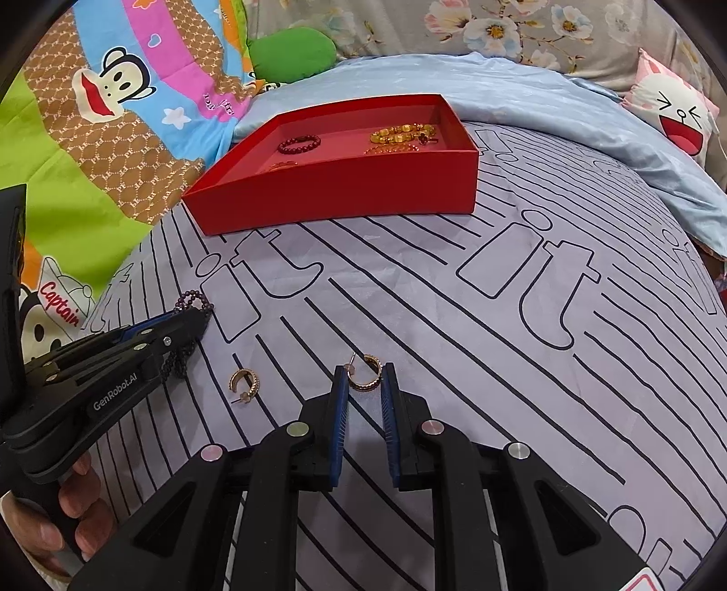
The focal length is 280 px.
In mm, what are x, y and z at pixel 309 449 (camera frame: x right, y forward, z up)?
(-16, 73, -41)

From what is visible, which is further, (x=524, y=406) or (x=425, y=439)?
(x=524, y=406)

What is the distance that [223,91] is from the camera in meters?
0.478

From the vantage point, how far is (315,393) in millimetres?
130

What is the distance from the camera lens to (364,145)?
0.994 ft

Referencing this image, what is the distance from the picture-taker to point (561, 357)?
116 mm

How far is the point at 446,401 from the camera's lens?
0.118 m

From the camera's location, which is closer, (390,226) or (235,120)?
(390,226)

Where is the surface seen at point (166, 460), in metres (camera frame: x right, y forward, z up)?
(-0.114, 0.113, -0.089)

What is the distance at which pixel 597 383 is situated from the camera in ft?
0.337

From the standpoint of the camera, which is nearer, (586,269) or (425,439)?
(425,439)

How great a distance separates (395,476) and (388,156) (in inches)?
6.63

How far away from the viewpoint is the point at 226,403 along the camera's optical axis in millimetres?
133

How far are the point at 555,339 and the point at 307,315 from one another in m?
0.138

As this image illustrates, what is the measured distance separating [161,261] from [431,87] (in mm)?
499

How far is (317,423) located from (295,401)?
0.051 metres

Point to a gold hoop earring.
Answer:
(363, 374)

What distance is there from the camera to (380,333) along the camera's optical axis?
0.474ft
